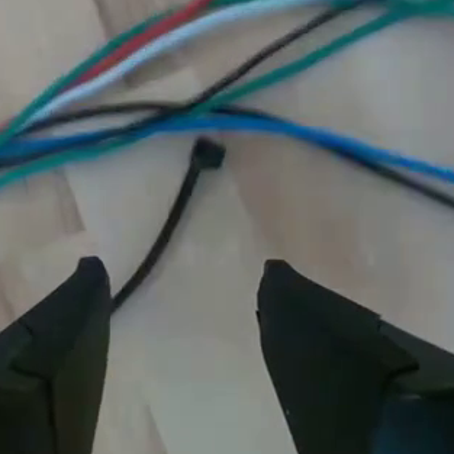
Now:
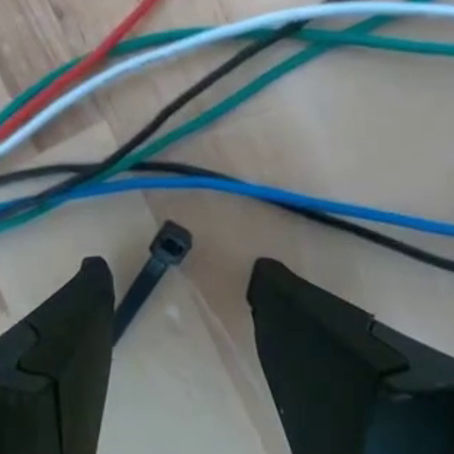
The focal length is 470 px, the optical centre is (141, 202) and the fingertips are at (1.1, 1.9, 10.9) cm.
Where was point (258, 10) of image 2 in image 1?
out of view
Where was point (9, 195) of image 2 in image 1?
[96, 126]
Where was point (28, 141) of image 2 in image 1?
[119, 79]
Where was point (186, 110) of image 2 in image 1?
[268, 62]
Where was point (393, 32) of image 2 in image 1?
out of view
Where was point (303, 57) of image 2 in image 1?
[385, 21]
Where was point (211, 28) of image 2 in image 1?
out of view
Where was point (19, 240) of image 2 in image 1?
[103, 166]
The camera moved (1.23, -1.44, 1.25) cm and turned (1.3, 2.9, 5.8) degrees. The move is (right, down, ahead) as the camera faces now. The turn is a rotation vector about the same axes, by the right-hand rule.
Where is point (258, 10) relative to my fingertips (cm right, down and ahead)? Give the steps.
Same point in image 1: out of view, so can't triangulate
Depth ≈ 10.6 cm
Right of the camera = (x − centre x) × depth ÷ focal length = (258 − 141) × 10.6 ÷ 470 = 2.6 cm
Down from the camera = (y − centre y) × depth ÷ focal length = (10 − 202) × 10.6 ÷ 470 = -4.3 cm
From the fingertips = (right, down, depth) − fingertips = (2.6, -4.3, 10.6) − (1.1, 1.9, 10.9) = (1.5, -6.2, -0.3) cm
Between the fingers? no
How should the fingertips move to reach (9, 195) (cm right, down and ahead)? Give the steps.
Same point in image 1: (96, 126)
Lens distortion: small
Corrected for the turn = (96, 126) rotated by (-1.3, -2.9, -5.8) degrees = (65, 143)
Parallax in x = 65 − 9 = 56 px
Pixels from centre = 65 − 141 = -76 px
Depth = (focal length × move right − pixels from centre × move ahead) ÷ parallax = (470 × 1.23 − (-76) × 1.25) ÷ 56 = (578.1 − (-95)) ÷ 56 = 673.1 ÷ 56 = 12.0 cm
Right of the camera = (x − centre x) × depth ÷ focal length = (9 − 141) × 12.0 ÷ 470 = -3.4 cm
Down from the camera = (y − centre y) × depth ÷ focal length = (195 − 202) × 12.0 ÷ 470 = -0.2 cm
From the fingertips = (right, down, depth) − fingertips = (-3.4, -0.2, 12.0) − (1.1, 1.9, 10.9) = (-4.5, -2.1, 1.1) cm
Between the fingers? no
